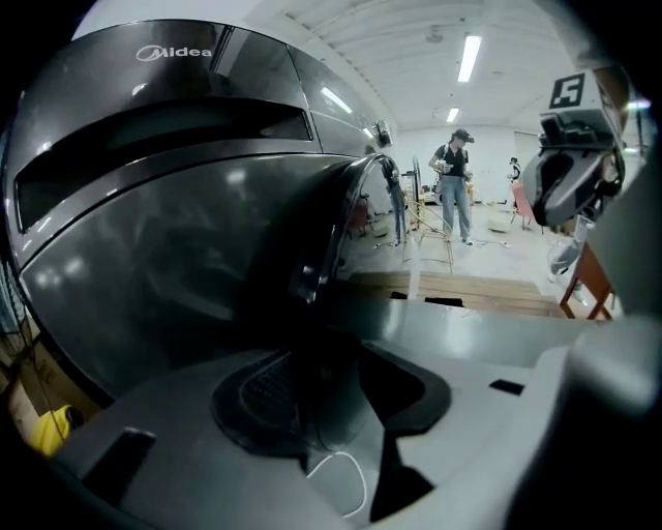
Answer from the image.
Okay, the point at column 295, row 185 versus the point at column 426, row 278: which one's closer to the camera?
The point at column 295, row 185 is closer.
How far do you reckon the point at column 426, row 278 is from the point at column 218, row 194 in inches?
About 61.1 in.
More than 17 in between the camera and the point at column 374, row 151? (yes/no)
No
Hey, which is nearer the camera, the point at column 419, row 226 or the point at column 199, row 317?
Closer: the point at column 199, row 317
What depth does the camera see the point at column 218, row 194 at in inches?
The camera is 2.7 in from the point at column 218, row 194.
